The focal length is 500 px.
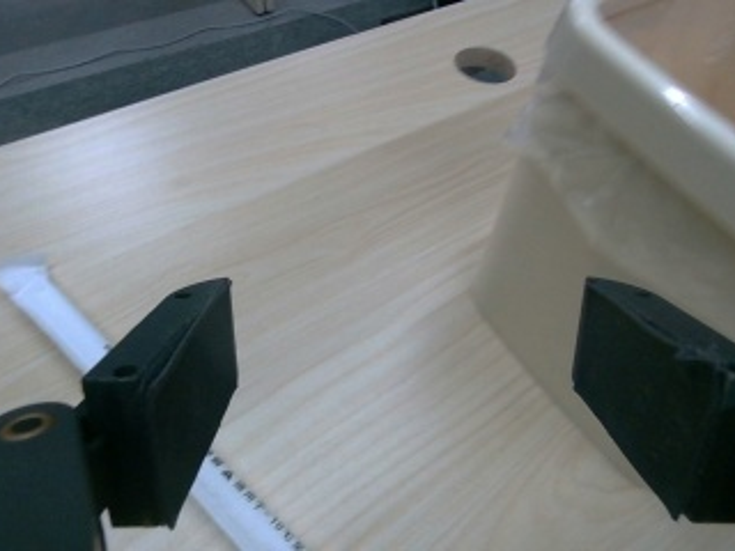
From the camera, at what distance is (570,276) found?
0.187 m

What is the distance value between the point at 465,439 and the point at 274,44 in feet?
5.039

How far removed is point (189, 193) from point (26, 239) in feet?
0.288

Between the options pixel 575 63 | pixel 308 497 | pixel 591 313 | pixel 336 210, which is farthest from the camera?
pixel 336 210

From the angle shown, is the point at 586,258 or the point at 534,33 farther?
the point at 534,33

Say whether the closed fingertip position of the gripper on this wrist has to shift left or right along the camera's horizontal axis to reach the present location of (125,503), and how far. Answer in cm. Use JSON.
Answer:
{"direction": "left", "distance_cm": 4.4}

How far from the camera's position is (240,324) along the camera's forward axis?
0.250m

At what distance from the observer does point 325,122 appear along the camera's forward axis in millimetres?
339

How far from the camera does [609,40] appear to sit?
0.447ft

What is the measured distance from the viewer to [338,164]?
31.7cm

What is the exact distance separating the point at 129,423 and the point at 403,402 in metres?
0.180

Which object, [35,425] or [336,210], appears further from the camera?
[336,210]

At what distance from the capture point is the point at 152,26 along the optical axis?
4.993 feet

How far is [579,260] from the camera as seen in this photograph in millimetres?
178

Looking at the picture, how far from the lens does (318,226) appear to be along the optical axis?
0.288m

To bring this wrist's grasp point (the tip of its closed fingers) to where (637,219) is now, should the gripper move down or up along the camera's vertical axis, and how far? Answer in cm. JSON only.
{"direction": "up", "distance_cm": 2.4}

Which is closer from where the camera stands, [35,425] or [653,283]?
[35,425]

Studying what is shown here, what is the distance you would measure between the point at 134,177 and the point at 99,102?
1233 mm

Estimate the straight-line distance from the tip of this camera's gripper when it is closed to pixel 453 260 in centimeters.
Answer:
17.4

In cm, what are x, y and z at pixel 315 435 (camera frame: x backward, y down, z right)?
(-22.2, 7.1, -2.3)

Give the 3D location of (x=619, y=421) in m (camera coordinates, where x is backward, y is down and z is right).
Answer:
(-0.084, 0.025, 0.042)

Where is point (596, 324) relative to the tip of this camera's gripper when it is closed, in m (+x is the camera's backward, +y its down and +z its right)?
(0.024, 0.001, 0.031)

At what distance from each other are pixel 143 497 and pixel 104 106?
1480mm

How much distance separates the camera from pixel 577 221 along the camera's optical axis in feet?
0.532

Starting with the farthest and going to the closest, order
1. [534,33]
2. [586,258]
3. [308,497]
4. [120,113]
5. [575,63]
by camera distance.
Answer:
[534,33] > [120,113] > [308,497] > [586,258] > [575,63]

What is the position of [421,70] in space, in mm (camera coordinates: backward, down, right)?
(-385, -159, 42)

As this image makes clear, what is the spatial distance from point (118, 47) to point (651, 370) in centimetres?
172.4
